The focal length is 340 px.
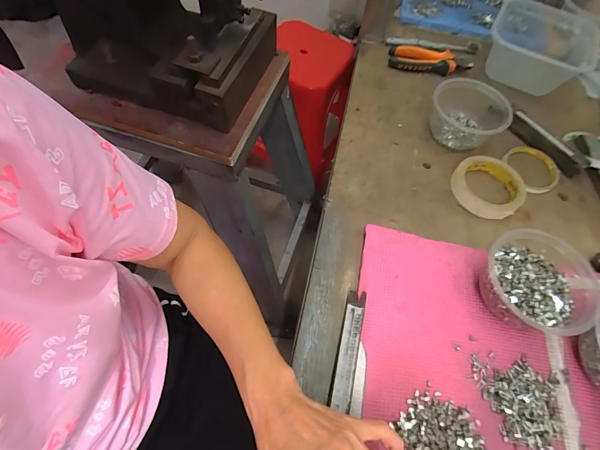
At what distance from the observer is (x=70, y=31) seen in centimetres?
54.1

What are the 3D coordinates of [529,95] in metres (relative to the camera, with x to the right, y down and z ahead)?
(0.430, -0.243, 0.627)

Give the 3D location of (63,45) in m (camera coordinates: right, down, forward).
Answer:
(-0.391, -0.296, 0.554)

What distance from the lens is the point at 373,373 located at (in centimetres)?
35.6

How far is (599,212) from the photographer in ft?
1.620

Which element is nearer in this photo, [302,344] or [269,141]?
[302,344]

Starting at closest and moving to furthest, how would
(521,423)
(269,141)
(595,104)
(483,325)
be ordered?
(521,423) < (483,325) < (595,104) < (269,141)

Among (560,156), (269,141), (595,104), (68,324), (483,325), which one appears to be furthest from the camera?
(269,141)

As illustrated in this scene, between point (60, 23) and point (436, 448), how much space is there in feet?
2.514

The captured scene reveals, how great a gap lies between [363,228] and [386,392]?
0.638ft

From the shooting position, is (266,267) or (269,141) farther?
(269,141)

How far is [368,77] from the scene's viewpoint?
59.5 cm

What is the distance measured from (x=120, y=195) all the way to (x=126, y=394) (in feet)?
0.746

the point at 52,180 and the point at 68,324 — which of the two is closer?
the point at 52,180

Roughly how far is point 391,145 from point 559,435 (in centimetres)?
40.1

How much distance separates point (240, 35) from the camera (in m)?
0.547

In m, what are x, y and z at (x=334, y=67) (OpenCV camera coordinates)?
(0.110, -0.496, 1.056)

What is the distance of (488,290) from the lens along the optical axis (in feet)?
1.225

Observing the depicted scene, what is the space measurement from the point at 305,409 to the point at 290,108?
653mm

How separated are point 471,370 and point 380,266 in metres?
0.145

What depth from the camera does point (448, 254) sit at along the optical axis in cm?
42.7

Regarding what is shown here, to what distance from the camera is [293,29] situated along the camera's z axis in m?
1.029

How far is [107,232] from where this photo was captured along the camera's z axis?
0.269 m
